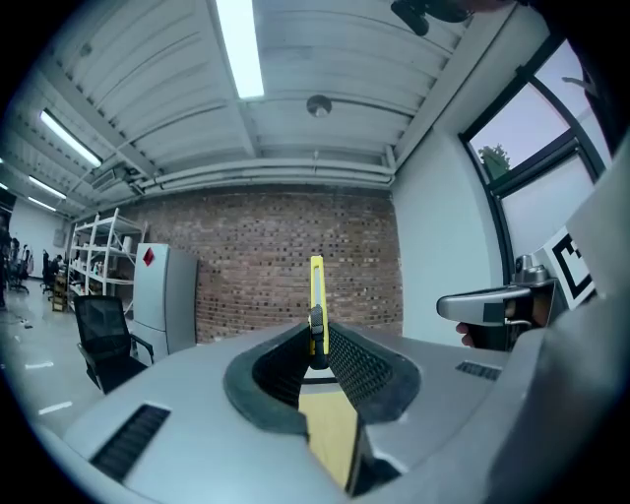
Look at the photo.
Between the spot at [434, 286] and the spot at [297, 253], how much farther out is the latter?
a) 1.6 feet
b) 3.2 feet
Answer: a
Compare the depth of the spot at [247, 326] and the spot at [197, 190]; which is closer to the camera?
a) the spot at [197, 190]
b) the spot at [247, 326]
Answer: b
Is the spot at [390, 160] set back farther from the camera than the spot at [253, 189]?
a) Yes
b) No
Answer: b
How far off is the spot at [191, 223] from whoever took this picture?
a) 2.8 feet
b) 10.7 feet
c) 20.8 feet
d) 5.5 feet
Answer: d
